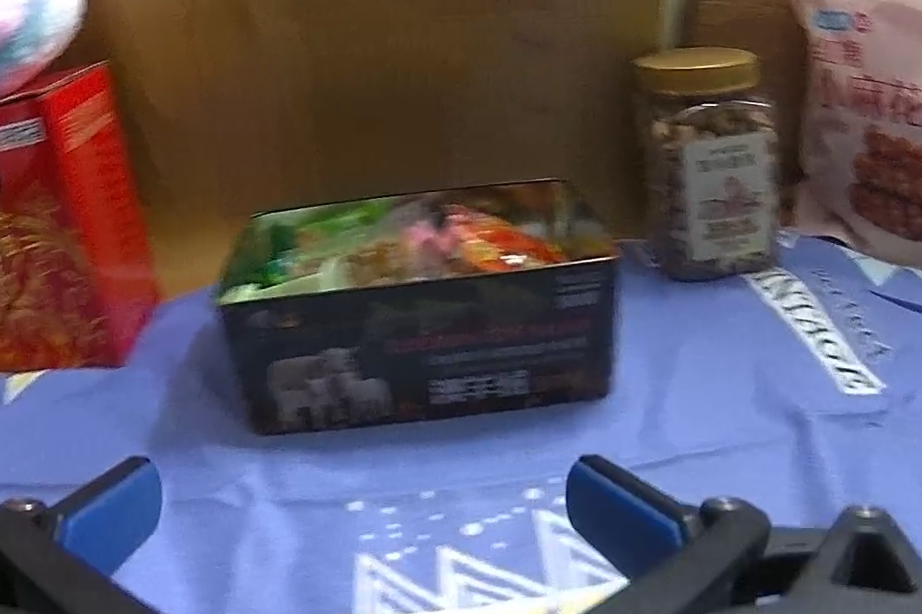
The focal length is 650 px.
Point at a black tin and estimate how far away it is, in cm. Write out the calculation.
Pixel: (426, 358)
Edge pixels: (226, 333), (615, 283)
Size in pixels = √((615 − 226)² + (333 − 283)²) = 392 px
Real size ≈ 19.9 cm
Distance from the camera = focal length × real size ÷ size in pixels = 650 × 19.9 ÷ 392 = 33.0 cm
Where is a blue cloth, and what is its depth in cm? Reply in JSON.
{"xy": [746, 436], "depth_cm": 29.1}
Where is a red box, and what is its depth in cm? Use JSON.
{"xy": [7, 228], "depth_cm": 38.1}
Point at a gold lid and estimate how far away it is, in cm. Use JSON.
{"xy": [698, 71], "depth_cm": 37.1}
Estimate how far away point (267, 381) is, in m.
0.338
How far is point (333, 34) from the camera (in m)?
0.439
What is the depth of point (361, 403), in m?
0.344
